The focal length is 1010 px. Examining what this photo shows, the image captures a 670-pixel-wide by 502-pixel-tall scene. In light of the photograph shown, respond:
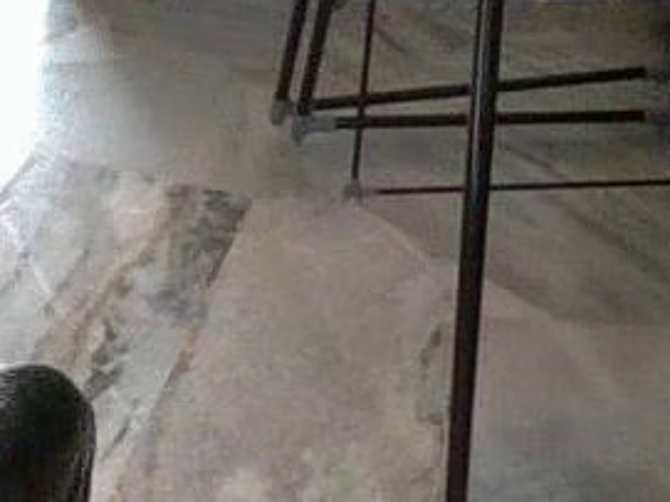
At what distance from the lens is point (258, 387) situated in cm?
107.4

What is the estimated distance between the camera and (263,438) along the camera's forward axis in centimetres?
102.1

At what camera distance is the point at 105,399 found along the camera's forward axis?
41.08 inches

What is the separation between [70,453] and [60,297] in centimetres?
110.1

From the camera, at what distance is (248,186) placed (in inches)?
52.59

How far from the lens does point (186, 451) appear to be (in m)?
1.001

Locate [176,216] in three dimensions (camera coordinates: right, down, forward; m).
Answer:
(-0.197, -0.041, 1.277)

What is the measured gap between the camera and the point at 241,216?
4.221ft

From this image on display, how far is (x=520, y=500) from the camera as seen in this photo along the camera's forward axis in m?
0.985

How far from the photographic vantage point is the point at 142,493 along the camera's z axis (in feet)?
3.149

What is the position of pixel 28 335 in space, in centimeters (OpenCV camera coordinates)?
(-33.5, 9.3, 110.6)

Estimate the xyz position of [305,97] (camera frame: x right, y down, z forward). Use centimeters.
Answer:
(-3.7, -19.4, 132.6)

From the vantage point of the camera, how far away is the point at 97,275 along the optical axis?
3.894 ft
